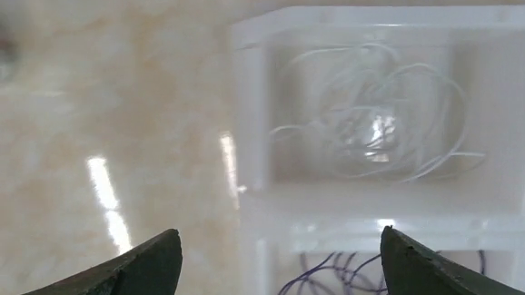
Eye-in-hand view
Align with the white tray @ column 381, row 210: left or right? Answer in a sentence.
With respect to the fingers, the white tray @ column 381, row 210 is located on the right.

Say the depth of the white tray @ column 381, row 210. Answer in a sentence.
The white tray @ column 381, row 210 appears at a camera distance of 208 mm.

